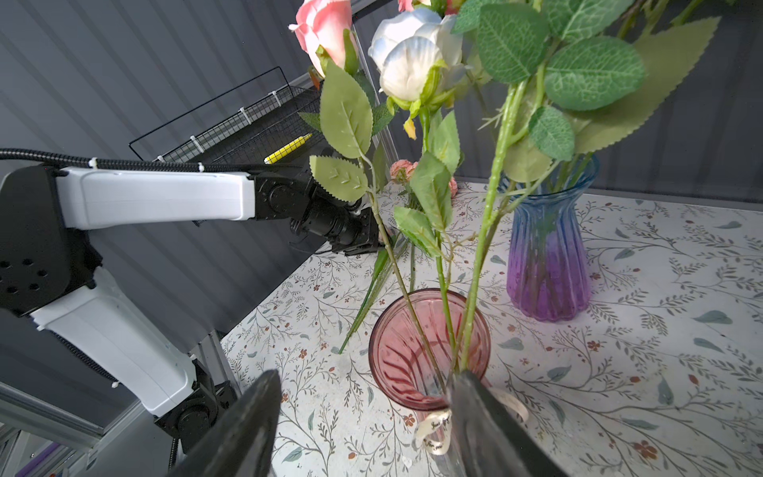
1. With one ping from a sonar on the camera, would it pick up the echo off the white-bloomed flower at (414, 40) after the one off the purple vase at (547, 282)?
No.
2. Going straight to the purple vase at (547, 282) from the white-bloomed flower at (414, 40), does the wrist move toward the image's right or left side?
Right.
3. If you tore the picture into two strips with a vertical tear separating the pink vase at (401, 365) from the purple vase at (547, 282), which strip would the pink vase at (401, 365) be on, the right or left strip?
Left.
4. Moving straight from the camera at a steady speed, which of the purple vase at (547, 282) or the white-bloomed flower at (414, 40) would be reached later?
The purple vase.
